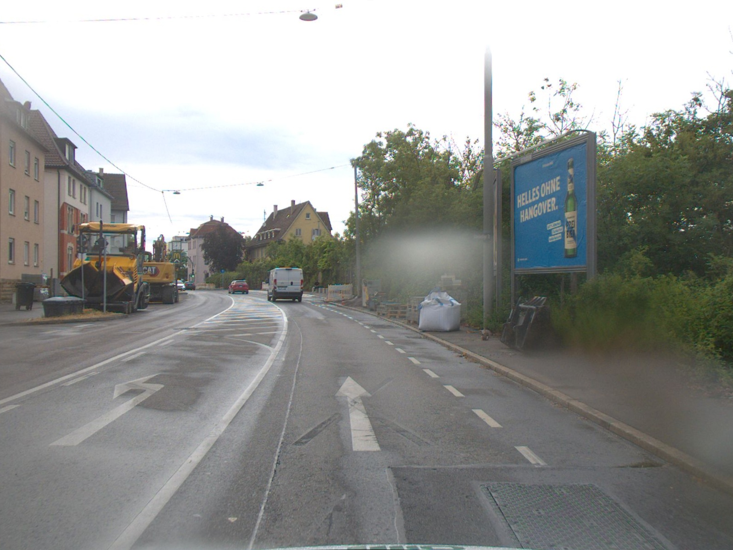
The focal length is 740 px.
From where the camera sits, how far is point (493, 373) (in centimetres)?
1225

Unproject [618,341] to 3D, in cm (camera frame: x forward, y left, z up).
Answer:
(1266, -431, -109)

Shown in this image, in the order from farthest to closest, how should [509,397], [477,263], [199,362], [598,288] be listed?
[477,263] → [598,288] → [199,362] → [509,397]

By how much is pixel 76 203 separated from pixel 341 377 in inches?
2236

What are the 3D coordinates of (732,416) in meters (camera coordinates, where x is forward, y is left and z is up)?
(7.82, -3.87, -1.42)

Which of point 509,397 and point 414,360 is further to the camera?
point 414,360

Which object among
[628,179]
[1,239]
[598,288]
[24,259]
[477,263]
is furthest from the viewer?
[24,259]

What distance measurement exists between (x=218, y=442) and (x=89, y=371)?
5.81 meters

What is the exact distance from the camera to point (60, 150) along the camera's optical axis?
60.3 metres

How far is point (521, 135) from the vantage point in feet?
83.7

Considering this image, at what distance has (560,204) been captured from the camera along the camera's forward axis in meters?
17.0

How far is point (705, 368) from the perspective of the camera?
974 centimetres

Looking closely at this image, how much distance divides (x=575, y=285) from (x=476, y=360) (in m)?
2.59

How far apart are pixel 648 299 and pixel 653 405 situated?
17.1ft

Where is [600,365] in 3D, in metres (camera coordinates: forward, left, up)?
(11.86, -3.76, -1.39)

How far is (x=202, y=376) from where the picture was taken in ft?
37.0

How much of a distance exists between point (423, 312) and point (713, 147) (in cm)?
854

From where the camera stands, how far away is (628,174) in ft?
57.2

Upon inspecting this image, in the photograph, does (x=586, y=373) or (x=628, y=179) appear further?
(x=628, y=179)

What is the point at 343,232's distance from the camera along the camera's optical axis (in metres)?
75.8

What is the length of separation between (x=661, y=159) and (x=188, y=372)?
474 inches

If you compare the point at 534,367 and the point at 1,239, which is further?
the point at 1,239

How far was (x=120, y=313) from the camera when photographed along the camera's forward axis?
28.7 m
